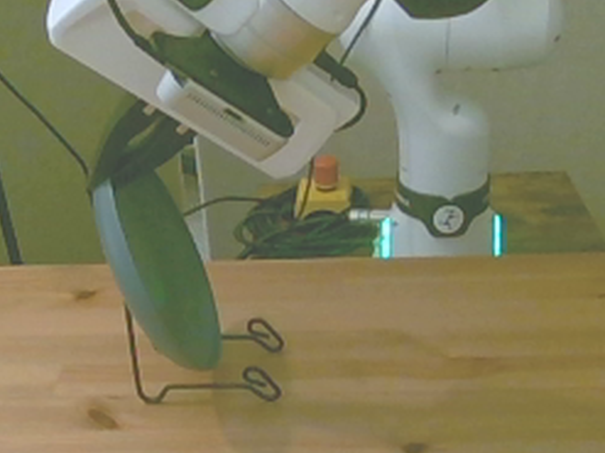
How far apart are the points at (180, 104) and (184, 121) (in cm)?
2.2
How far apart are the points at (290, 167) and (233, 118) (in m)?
0.059
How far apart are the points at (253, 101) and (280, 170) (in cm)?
6.1
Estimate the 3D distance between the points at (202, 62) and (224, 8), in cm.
5.8
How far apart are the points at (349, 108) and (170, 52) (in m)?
0.132
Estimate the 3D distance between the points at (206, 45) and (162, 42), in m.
0.027
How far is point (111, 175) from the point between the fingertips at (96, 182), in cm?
2.4
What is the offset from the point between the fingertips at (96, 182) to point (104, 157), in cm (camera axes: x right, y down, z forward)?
1.1, -1.3, -3.0
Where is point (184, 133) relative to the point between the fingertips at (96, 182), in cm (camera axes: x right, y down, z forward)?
7.0, -2.7, -4.4
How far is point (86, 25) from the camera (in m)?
0.577
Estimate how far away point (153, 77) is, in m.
0.611
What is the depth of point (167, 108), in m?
0.640
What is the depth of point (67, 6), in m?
0.566
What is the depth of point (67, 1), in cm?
57.0
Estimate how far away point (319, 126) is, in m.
0.652
